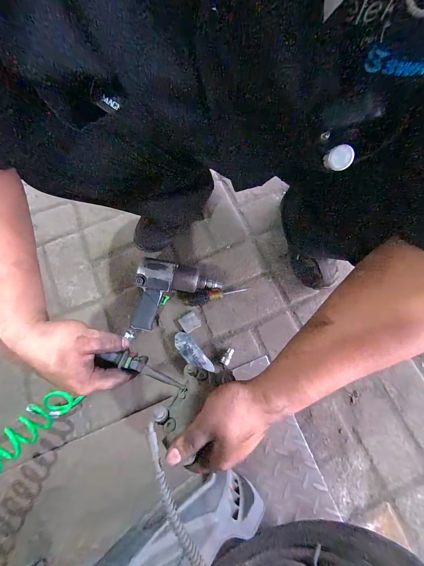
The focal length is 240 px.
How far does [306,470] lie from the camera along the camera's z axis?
1.663 feet

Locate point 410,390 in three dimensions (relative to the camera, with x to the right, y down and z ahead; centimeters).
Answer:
(45.8, 24.7, 55.5)

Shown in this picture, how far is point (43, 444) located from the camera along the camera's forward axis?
0.512 metres

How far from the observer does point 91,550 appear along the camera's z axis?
46.3cm

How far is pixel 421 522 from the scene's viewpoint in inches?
18.88

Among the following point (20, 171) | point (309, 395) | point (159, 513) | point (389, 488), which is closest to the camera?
point (309, 395)

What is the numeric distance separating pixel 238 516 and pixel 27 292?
429 mm

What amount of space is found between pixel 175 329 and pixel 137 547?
14.45 inches

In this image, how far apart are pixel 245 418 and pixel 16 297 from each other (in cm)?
27.4

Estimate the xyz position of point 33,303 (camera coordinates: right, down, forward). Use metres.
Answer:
(-0.205, 0.024, 0.277)

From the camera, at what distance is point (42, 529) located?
47.0cm

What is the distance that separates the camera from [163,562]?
0.284 m

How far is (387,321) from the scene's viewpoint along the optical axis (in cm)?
20.5

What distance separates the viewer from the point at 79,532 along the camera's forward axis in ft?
1.546

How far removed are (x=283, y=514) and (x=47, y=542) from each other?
1.511 ft

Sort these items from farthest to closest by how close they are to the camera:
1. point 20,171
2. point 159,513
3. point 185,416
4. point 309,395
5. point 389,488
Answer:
point 389,488
point 159,513
point 20,171
point 185,416
point 309,395

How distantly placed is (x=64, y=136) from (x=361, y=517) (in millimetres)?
857

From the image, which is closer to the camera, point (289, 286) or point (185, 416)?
point (185, 416)

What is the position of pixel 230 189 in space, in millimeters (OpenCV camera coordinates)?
(53, -276, 714)

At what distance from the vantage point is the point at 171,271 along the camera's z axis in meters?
0.568

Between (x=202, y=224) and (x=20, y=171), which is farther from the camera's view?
(x=202, y=224)

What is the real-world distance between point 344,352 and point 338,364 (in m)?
0.013
